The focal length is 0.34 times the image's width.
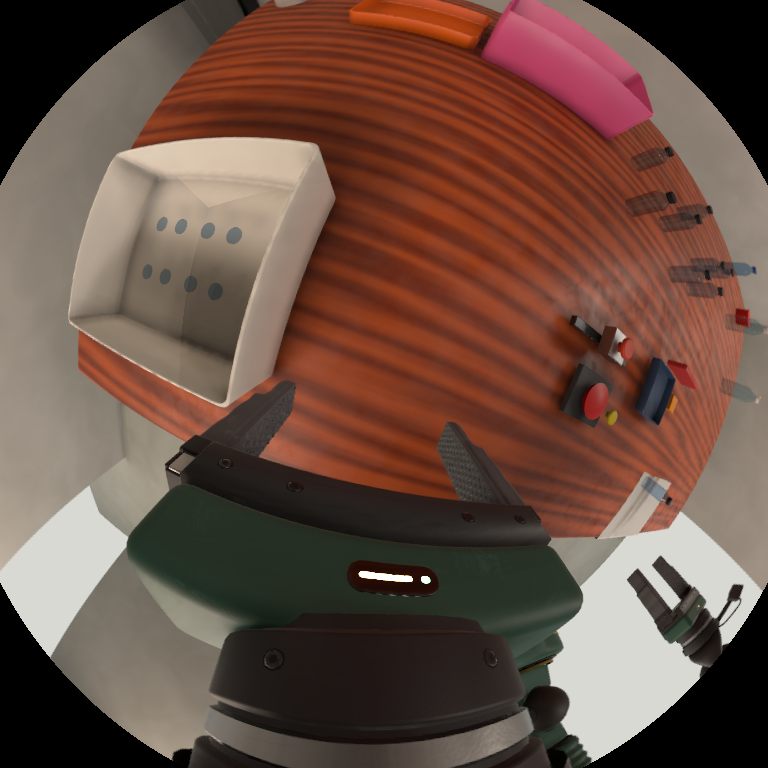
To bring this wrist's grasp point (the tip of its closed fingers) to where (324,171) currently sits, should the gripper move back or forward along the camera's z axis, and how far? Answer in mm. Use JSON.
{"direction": "forward", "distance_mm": 23}

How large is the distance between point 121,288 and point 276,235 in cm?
41.1

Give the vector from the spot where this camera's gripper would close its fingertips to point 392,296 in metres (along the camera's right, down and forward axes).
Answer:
(0.022, -0.141, 0.150)

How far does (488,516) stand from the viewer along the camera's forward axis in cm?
7.0

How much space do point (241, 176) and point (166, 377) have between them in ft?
0.980

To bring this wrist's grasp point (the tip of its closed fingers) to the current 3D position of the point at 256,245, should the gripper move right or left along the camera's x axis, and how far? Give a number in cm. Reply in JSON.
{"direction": "left", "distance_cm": 16.8}

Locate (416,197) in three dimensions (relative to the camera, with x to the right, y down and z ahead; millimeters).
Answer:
(45, -259, 296)

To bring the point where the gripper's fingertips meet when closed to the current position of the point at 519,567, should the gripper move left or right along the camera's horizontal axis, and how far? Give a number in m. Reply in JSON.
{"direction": "right", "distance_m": 0.045}

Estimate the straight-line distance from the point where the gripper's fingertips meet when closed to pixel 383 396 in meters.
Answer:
0.186

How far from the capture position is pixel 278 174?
0.240 m

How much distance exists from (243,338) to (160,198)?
393 mm

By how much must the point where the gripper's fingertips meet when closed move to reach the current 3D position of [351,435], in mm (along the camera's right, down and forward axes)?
(-38, 53, 200)

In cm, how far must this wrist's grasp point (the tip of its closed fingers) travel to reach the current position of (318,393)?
19.9

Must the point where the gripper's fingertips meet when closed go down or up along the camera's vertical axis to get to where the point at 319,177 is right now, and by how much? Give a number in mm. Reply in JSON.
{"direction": "up", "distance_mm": 238}

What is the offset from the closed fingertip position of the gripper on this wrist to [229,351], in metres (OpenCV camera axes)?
(-0.218, -0.072, 0.153)

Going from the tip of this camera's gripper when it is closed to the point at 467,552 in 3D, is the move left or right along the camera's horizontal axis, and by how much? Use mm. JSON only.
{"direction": "right", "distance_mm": 31}

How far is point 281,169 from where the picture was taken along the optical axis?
22.5cm

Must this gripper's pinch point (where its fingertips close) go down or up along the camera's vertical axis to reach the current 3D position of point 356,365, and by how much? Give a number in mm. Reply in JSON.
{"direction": "up", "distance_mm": 50}

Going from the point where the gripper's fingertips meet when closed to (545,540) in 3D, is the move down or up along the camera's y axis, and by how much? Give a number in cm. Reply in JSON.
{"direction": "down", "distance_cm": 2.5}

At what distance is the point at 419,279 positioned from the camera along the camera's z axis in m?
0.329
